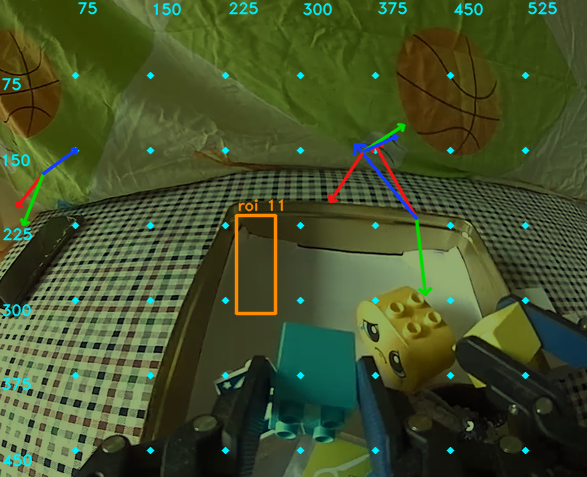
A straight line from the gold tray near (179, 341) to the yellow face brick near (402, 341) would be 4.7 inches long.
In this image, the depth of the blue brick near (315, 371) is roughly 4.1 inches.
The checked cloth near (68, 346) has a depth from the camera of 7.3 inches.
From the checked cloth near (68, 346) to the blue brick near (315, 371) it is 8.1 inches.
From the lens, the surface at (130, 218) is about 12.7 inches away.
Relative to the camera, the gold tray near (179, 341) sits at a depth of 5.9 inches.
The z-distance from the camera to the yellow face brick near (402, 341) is 5.7 inches.
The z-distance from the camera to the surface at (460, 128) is 12.7 inches.
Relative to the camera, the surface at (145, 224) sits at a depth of 12.2 inches.
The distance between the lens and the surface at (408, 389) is 5.7 inches.
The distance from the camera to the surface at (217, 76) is 11.5 inches.
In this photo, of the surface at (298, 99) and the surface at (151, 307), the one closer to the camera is the surface at (151, 307).
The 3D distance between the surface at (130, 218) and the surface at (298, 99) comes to 9.0 inches.
